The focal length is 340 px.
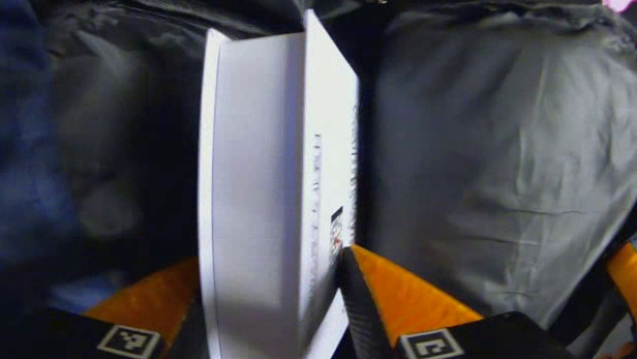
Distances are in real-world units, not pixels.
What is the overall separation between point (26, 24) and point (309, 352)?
0.168 m

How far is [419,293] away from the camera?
0.105 m

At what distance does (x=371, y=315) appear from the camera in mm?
98

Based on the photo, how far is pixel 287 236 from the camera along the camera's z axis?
0.089m

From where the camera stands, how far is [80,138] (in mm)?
101

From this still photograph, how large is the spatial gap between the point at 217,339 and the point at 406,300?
0.065 metres

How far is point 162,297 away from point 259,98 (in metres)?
0.078

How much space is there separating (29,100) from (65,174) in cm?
3.6

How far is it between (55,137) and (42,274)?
6.6 cm

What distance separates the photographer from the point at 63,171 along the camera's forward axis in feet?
0.326

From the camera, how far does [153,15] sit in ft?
0.344

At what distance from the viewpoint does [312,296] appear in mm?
102

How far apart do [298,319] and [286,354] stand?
0.019 m

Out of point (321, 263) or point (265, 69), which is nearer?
point (265, 69)

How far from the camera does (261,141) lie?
85 millimetres

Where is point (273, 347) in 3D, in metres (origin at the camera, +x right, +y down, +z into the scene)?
(-0.013, 0.065, 0.096)

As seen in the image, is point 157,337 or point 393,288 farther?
point 393,288

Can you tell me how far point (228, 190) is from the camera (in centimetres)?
9.0

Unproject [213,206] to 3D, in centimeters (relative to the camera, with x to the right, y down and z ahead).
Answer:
(-3.0, 1.0, 9.1)

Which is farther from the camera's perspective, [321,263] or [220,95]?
[321,263]

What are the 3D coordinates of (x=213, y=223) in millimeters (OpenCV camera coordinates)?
(-30, 16, 92)
